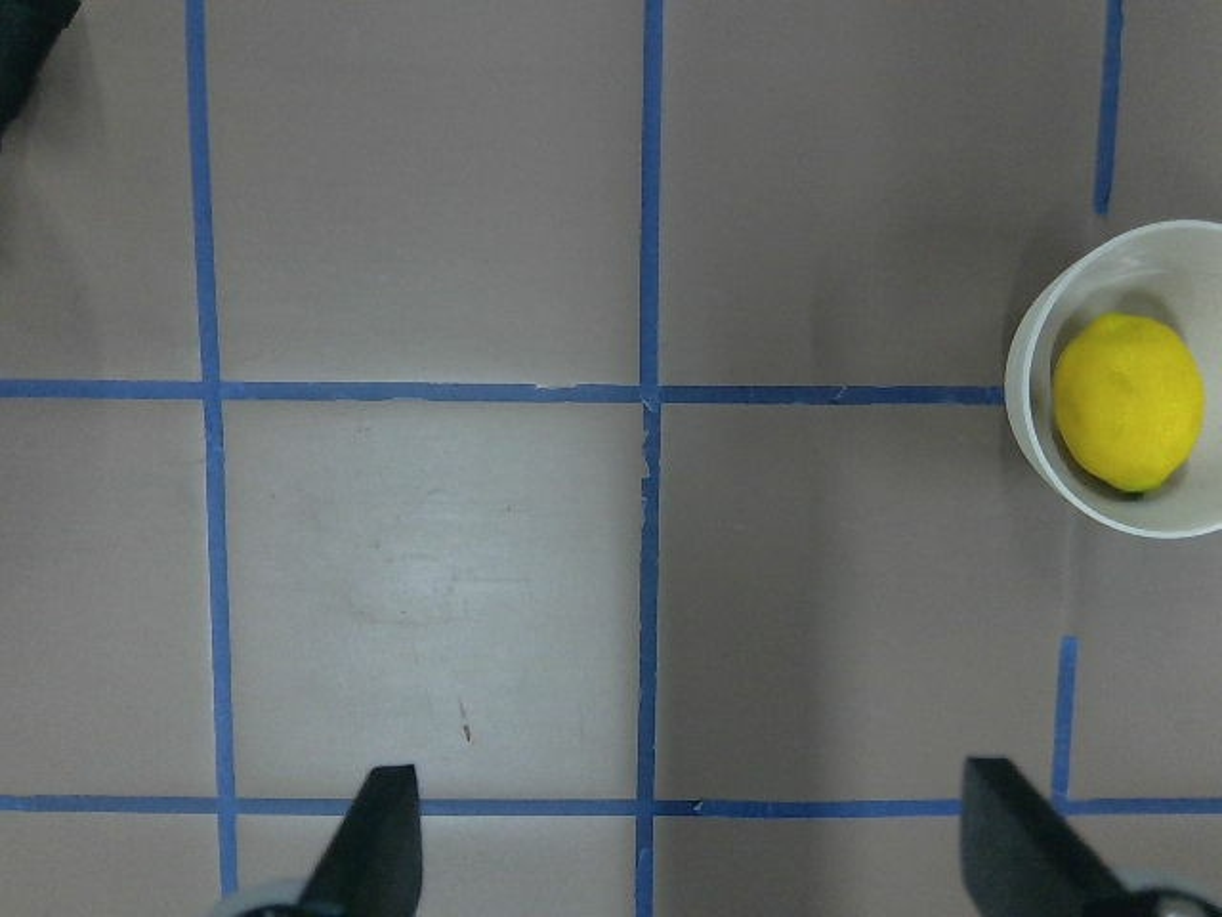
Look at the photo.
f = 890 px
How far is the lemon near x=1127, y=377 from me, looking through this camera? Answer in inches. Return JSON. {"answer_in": 18.2}
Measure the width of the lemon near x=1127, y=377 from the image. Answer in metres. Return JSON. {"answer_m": 0.085}
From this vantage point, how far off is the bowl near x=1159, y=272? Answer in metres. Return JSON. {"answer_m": 0.481}
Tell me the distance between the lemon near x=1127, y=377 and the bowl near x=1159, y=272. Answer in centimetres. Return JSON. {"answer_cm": 6.7}
